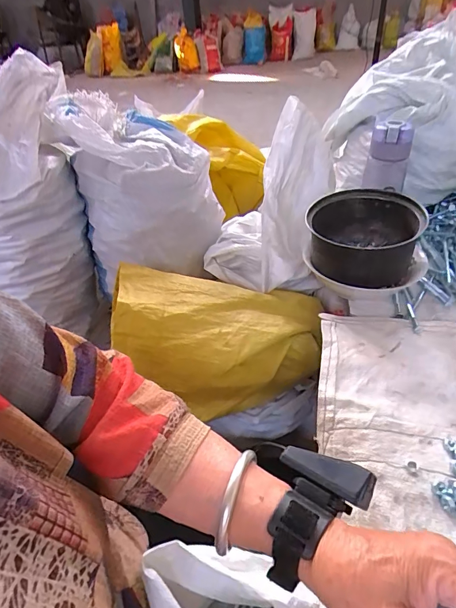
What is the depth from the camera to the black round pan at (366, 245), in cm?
61.2
